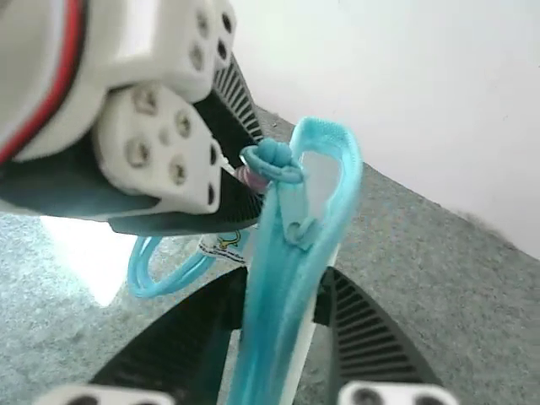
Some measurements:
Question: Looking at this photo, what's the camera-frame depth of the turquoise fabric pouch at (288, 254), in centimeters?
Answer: ~12.6 centimeters

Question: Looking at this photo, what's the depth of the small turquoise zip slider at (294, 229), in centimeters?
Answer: ~12.6 centimeters

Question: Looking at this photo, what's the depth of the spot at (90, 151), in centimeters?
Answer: ~6.8 centimeters

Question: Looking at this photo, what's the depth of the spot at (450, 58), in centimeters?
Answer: ~38.0 centimeters

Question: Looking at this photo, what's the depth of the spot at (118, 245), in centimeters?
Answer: ~36.9 centimeters

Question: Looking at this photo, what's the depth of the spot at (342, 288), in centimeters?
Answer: ~11.9 centimeters

